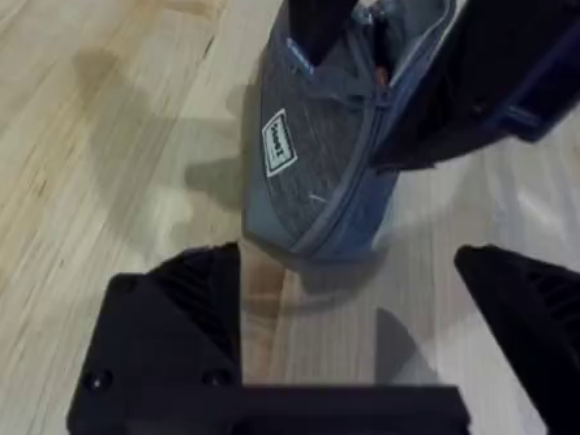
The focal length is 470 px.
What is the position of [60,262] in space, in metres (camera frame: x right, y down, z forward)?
(-0.119, 0.023, 0.235)

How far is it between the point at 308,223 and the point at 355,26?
4.28 inches

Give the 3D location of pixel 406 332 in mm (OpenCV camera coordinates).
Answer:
(64, 64, 273)

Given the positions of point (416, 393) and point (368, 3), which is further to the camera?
point (368, 3)

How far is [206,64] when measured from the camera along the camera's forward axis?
0.351 metres

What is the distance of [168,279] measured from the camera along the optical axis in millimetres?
106

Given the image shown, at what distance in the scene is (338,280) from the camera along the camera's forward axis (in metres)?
0.279

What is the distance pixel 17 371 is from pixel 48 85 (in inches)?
7.37

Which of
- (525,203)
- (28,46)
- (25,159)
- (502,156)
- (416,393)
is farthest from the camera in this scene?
(502,156)

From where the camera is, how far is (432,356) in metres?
0.270

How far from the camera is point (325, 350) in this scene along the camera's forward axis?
252mm

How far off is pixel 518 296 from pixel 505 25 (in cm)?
8.9

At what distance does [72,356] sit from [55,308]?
26 millimetres

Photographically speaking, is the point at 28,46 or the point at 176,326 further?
the point at 28,46

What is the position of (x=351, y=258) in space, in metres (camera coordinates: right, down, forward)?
(0.035, 0.024, 0.278)

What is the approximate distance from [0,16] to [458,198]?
349 mm

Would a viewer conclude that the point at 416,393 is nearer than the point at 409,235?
Yes

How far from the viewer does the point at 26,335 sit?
21.1cm

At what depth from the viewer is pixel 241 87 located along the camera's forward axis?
348 millimetres

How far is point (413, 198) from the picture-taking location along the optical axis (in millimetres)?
334

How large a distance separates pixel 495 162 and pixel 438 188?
0.218ft

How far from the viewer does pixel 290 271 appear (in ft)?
0.894

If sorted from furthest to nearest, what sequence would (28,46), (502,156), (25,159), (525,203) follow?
1. (502,156)
2. (525,203)
3. (28,46)
4. (25,159)
